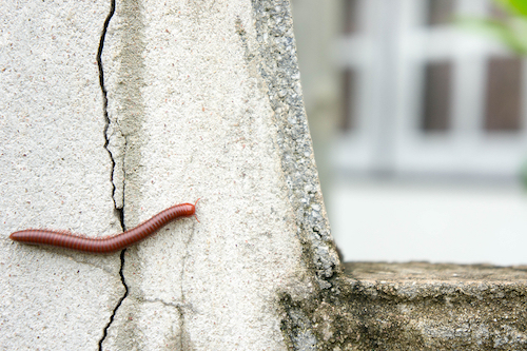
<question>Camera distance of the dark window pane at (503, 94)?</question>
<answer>228.7 cm.</answer>
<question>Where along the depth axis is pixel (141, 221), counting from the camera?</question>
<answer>71.6 cm.</answer>
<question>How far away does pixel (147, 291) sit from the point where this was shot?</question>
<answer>71.3 cm.</answer>
